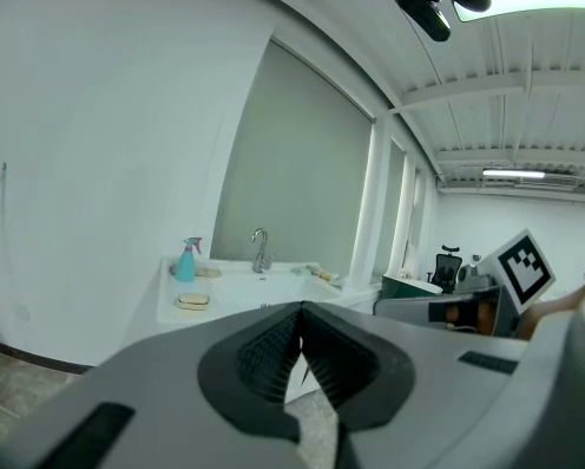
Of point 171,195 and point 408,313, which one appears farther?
point 171,195

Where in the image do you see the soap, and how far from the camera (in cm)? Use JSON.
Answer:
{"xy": [194, 299], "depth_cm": 54.6}

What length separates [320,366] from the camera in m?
0.087

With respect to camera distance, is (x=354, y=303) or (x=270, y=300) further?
(x=270, y=300)

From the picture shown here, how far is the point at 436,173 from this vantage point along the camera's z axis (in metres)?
3.246

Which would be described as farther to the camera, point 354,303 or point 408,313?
point 354,303

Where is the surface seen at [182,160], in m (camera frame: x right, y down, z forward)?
(-0.536, -0.347, 0.740)

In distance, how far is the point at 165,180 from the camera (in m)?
0.716

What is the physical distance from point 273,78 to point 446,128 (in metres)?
2.632

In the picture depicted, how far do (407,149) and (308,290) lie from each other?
274.3 cm

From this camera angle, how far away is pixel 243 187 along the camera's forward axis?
1.123m

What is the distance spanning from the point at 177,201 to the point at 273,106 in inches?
36.97

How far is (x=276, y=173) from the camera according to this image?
124.2 centimetres

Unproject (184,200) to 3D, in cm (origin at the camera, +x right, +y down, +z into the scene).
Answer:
(-52.6, -15.8, 78.5)

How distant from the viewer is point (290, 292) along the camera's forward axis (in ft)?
3.520

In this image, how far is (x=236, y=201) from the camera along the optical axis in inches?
43.90

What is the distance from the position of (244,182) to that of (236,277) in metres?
0.606

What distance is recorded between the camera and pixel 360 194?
6.220 ft
